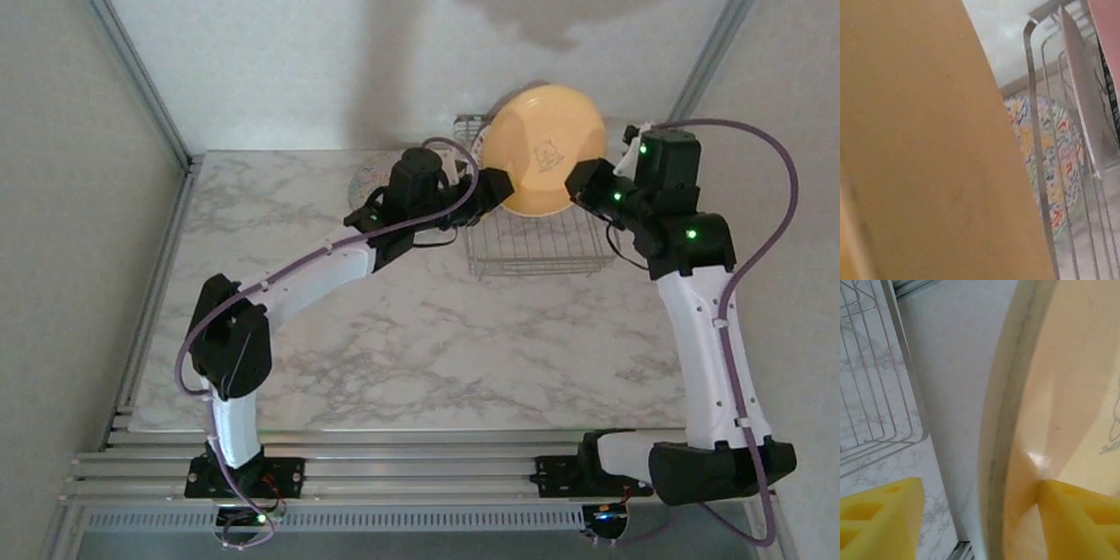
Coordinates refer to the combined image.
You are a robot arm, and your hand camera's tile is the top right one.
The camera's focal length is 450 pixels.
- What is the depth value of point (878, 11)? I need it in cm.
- ~6.9cm
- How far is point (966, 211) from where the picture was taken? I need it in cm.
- ~6.7cm
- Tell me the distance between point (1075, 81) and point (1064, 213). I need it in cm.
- ~18.9cm
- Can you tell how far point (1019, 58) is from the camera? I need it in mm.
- ~628mm
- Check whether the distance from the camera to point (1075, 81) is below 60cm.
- Yes
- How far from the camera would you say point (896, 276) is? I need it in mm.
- ~51mm
